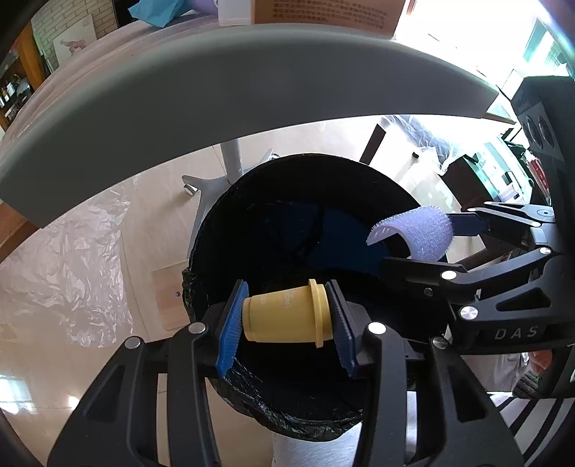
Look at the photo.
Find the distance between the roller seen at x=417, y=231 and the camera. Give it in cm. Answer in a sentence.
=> Along the camera's viewing axis, the roller seen at x=417, y=231 is 12.0 cm out.
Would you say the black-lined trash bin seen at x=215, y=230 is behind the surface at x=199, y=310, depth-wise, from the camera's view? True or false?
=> true
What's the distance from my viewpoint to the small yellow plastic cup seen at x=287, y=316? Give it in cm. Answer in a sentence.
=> From the viewpoint of this photo, the small yellow plastic cup seen at x=287, y=316 is 9.8 cm away.
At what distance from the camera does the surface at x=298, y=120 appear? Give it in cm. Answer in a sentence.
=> In this image, the depth of the surface at x=298, y=120 is roughly 7.2 cm.
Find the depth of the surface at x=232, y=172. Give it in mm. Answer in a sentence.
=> The estimated depth of the surface at x=232, y=172 from the camera is 689 mm.
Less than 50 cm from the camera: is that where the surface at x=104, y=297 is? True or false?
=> true
